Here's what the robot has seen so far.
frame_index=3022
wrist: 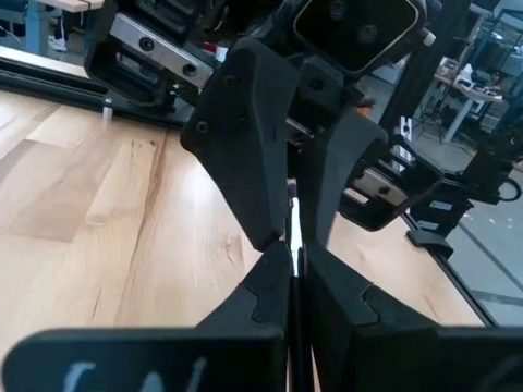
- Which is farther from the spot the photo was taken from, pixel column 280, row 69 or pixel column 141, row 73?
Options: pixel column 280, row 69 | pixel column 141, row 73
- pixel column 141, row 73
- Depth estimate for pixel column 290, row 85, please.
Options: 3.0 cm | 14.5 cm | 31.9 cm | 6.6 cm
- 14.5 cm
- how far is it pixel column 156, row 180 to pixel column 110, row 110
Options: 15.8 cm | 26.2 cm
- 15.8 cm
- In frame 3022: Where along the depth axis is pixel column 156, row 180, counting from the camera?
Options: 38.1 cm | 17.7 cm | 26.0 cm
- 38.1 cm
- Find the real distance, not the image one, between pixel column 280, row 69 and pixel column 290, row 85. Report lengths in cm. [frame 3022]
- 0.8 cm
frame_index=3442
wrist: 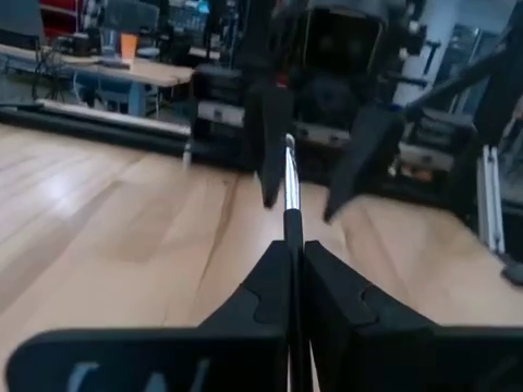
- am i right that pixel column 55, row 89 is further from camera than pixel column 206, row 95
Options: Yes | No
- Yes
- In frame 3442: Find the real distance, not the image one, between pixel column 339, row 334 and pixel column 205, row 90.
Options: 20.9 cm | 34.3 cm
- 20.9 cm
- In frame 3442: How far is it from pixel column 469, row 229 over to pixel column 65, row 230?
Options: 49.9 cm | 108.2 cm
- 49.9 cm
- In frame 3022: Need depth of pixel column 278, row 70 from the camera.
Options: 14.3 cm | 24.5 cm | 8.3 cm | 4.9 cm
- 14.3 cm
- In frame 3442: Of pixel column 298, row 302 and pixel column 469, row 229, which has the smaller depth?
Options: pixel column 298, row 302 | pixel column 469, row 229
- pixel column 298, row 302
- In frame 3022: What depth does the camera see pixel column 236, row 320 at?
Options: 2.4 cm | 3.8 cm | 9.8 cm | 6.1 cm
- 6.1 cm
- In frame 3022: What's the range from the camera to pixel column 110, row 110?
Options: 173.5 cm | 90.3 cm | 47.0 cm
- 47.0 cm
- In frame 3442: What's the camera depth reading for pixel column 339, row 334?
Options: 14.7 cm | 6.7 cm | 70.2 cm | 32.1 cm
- 6.7 cm
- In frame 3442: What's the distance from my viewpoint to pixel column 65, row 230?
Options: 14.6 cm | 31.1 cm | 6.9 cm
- 31.1 cm
